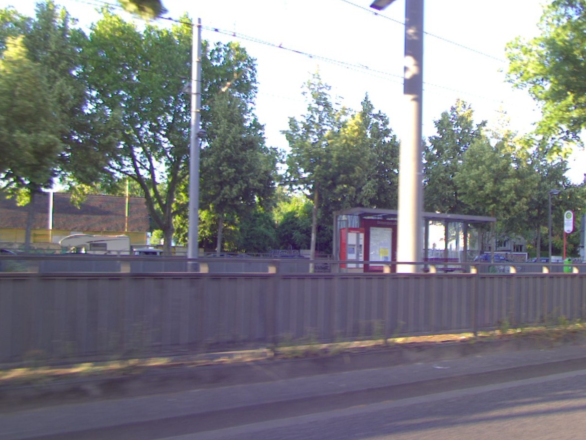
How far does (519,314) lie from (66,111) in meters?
25.3

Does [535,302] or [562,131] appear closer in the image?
[535,302]

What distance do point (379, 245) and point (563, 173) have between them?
28.8 metres

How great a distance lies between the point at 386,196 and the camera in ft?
107

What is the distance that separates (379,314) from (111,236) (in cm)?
4167

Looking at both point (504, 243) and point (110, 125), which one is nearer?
point (110, 125)

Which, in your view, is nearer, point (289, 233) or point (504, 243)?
point (289, 233)

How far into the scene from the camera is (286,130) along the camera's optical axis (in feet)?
65.5

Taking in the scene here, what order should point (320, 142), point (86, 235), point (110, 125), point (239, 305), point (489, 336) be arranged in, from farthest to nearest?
point (86, 235)
point (110, 125)
point (320, 142)
point (489, 336)
point (239, 305)

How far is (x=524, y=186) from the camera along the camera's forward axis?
21892 millimetres

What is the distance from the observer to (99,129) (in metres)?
25.4

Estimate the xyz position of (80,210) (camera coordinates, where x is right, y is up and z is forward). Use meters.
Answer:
(-20.48, 0.80, 49.11)

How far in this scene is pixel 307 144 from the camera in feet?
58.2

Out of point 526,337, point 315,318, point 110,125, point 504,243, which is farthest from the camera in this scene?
point 504,243

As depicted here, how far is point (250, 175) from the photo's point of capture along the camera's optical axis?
2865cm

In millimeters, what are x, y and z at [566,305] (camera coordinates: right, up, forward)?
(4144, -1237, 7135)

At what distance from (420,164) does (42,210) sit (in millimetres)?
48569

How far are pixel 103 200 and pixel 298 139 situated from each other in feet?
126

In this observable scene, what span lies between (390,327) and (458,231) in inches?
735

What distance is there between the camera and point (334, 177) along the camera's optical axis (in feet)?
59.3

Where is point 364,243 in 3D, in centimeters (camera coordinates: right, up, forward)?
(295, -91, 2000)

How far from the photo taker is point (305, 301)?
5.16m

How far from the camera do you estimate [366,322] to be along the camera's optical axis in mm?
5491
